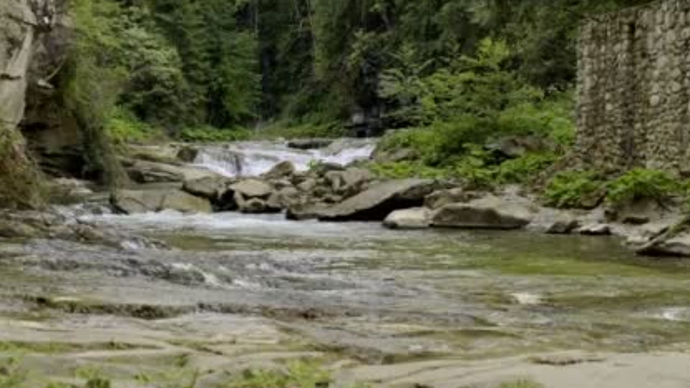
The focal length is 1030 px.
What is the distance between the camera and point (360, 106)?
47855 millimetres

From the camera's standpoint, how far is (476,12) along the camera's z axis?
106ft

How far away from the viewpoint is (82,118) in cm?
2198

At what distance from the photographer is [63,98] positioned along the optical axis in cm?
2086

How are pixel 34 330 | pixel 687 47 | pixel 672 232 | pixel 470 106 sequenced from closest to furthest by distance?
1. pixel 34 330
2. pixel 672 232
3. pixel 687 47
4. pixel 470 106

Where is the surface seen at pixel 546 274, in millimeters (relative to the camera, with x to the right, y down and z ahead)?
(1949, 779, 10000)

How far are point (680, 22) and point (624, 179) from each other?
262 cm

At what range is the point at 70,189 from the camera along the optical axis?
68.6ft

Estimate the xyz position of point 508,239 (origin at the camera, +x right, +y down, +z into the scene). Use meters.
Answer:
(2.25, 0.63, 14.24)

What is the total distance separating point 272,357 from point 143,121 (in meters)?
41.9

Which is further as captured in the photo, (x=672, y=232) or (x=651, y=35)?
(x=651, y=35)

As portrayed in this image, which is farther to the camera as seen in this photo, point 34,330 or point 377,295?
point 377,295

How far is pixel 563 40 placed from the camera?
2798cm

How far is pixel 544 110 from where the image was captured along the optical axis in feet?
86.1

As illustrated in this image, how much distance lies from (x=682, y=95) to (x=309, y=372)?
13.9 metres

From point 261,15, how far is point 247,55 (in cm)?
639

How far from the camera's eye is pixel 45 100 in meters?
20.9

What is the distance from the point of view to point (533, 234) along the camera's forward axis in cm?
1508

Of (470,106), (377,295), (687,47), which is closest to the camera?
(377,295)

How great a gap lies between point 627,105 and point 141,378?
55.1 feet

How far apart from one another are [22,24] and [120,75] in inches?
506

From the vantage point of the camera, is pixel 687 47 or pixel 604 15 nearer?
pixel 687 47

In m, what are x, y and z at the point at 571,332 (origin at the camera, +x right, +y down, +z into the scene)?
(1.41, 0.87, 6.45)
